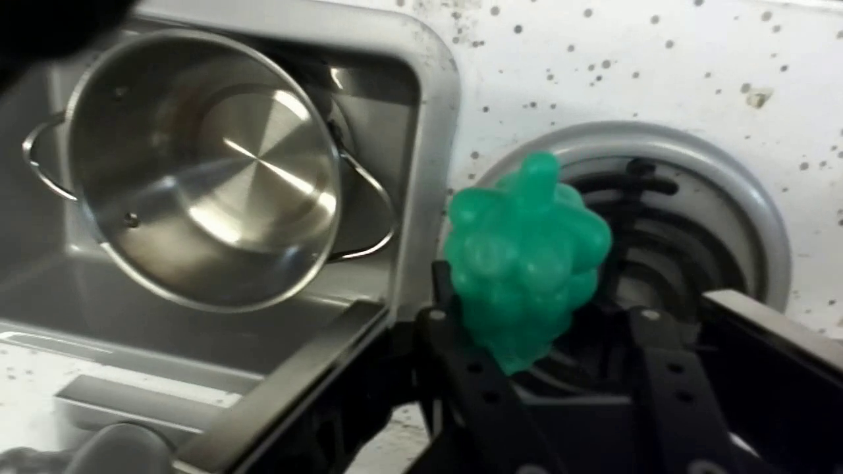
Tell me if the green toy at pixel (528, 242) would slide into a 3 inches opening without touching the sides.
yes

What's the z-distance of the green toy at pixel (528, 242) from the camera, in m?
around 0.126 metres

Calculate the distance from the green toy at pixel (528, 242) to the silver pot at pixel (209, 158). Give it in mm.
around 216 millimetres

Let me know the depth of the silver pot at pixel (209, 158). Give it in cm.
around 27.6 centimetres

